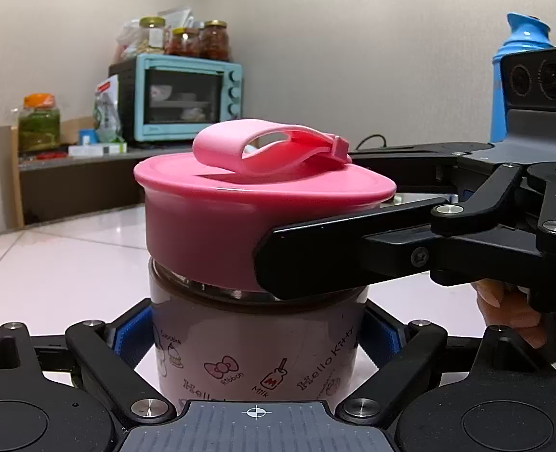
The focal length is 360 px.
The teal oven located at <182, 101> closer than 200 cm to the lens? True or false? True
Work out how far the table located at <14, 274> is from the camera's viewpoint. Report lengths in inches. Roughly 12.0 in.
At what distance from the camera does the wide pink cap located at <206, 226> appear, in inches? The wide pink cap located at <206, 226> sits about 3.4 in away.
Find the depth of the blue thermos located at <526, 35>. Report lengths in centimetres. Close to 34.6 cm.
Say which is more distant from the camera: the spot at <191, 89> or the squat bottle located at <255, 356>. The farther one is the spot at <191, 89>.
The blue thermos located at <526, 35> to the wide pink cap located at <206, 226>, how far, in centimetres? Looks like 50.5 cm.
